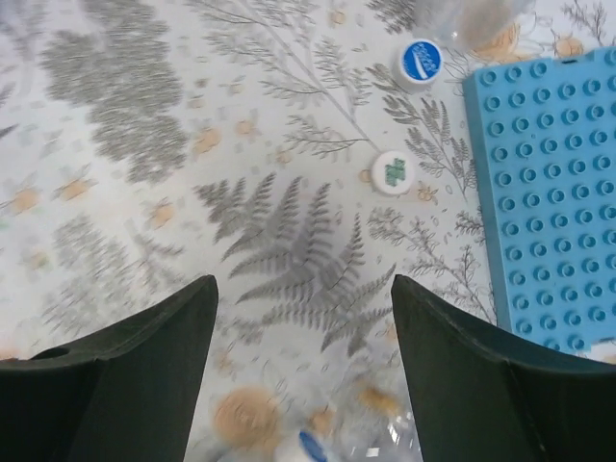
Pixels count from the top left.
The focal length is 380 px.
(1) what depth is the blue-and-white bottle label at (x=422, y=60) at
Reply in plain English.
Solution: About 24 cm.
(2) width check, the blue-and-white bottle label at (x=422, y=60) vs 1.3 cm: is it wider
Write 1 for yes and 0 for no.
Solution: 1
